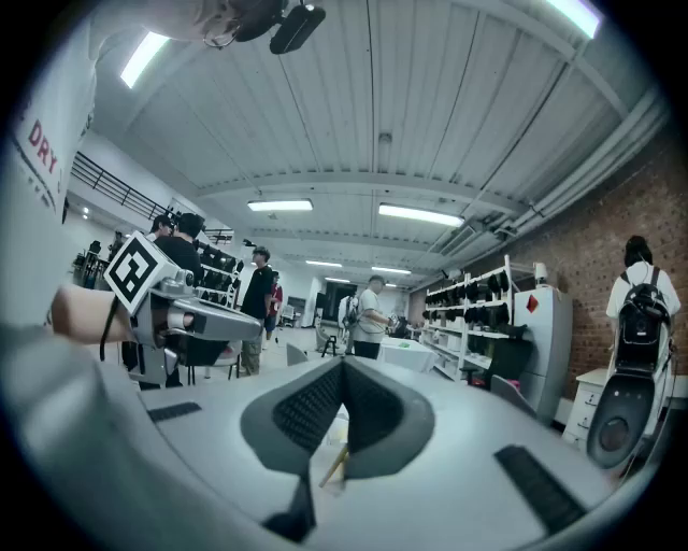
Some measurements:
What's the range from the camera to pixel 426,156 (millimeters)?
1509 mm

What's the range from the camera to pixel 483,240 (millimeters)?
2354 mm

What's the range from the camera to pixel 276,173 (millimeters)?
2098 mm

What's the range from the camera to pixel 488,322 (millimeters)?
1917 mm

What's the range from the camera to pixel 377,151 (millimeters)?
1578 mm

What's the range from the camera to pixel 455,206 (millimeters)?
2153 mm

